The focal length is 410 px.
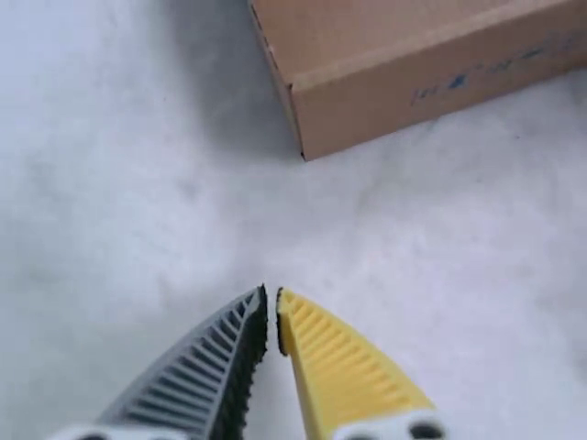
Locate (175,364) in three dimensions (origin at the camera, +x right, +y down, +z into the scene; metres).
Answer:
(-0.026, 0.032, 0.092)

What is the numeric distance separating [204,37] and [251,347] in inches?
4.75

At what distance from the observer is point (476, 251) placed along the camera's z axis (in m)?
0.14

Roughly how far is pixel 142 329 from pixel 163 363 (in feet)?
0.19

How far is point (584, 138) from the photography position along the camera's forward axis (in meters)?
0.15

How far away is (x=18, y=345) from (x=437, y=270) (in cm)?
14.7

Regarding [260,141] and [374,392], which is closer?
[374,392]

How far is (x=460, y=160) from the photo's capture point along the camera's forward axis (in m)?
0.15

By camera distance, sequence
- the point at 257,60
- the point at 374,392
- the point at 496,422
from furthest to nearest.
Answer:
the point at 257,60 → the point at 496,422 → the point at 374,392

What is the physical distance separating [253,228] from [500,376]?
0.10 meters

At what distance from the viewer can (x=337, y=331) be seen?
105 millimetres

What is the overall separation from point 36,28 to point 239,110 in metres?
0.09

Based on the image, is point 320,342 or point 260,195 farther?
point 260,195

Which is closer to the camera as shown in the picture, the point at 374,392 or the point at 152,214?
the point at 374,392

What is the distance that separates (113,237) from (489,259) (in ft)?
0.43

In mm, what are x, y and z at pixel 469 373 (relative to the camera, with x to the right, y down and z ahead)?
(57, 50, 135)

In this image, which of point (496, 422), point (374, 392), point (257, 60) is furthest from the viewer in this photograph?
point (257, 60)

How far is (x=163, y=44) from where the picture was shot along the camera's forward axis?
0.16 metres

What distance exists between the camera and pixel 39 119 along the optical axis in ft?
0.53

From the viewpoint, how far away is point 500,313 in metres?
0.14

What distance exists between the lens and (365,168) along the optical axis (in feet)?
0.49

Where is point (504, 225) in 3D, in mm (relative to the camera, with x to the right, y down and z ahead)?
(72, 1, 143)

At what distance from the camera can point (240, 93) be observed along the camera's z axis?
6.18 inches
